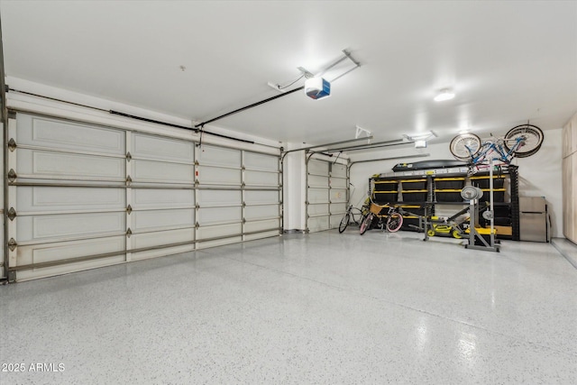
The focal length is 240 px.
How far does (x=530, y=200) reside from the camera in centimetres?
558

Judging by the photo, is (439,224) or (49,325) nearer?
(49,325)

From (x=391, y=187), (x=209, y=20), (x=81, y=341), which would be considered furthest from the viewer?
(x=391, y=187)

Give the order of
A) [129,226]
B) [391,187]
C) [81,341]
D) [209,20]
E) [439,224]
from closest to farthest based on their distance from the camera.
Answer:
[81,341]
[209,20]
[129,226]
[439,224]
[391,187]

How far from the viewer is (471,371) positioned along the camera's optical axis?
1.44 meters

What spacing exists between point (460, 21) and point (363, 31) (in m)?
0.83

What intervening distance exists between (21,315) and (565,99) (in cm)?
764

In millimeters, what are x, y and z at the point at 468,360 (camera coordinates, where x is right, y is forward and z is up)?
(1153, 1542, -1075)

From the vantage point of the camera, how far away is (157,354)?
1.62 m

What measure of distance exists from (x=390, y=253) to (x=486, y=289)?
1.83 meters

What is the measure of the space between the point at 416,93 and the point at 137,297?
15.2ft

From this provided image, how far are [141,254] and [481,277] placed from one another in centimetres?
521

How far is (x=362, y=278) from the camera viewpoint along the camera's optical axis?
316 cm

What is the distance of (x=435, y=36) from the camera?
237 centimetres

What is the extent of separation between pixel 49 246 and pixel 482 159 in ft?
26.3

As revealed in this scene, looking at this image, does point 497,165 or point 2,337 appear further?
point 497,165

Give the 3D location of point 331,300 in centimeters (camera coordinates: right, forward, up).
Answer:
(44, 246, -111)

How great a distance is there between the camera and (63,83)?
3.30 meters

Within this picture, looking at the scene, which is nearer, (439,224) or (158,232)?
(158,232)

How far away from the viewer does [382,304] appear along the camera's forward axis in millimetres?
2367

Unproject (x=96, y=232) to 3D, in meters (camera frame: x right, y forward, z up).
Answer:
(-2.98, 3.72, -0.61)

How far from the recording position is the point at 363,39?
240 cm

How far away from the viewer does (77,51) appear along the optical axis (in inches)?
102
